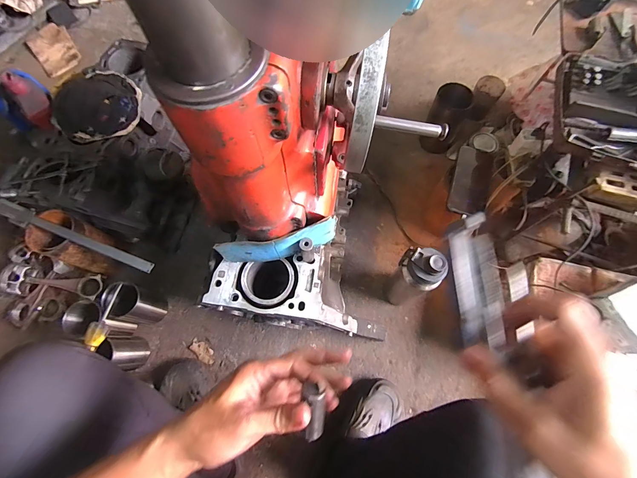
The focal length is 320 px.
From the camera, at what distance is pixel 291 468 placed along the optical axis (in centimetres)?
67.7

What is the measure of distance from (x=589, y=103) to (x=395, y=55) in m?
0.695

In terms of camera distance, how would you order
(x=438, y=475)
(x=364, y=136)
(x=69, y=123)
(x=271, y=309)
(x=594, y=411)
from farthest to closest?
(x=69, y=123) > (x=271, y=309) > (x=438, y=475) > (x=364, y=136) > (x=594, y=411)

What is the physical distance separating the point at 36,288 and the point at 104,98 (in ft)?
1.621

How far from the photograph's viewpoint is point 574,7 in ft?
2.072

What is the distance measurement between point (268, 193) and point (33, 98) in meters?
0.858

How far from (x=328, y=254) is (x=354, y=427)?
0.351 m

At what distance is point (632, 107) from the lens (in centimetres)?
51.6

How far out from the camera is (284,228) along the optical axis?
446 mm

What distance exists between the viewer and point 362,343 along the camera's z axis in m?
0.758

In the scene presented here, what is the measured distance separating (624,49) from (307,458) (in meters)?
1.021

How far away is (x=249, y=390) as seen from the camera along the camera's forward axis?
11.16 inches

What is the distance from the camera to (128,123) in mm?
654

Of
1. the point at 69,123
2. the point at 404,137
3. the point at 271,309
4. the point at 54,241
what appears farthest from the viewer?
the point at 404,137

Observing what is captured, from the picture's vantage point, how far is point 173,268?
32.61 inches

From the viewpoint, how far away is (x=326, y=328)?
714 mm

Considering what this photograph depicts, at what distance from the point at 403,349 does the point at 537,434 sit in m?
0.581

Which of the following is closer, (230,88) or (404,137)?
(230,88)

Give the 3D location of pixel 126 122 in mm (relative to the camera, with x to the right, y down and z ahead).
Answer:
(-394, -239, 651)

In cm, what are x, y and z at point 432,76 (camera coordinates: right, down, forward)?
(37.0, -52.8, 103.1)

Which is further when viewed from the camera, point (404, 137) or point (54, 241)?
point (404, 137)

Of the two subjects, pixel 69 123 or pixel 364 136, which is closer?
pixel 364 136

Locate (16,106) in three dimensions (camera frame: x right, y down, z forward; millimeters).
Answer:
(-769, -337, 808)
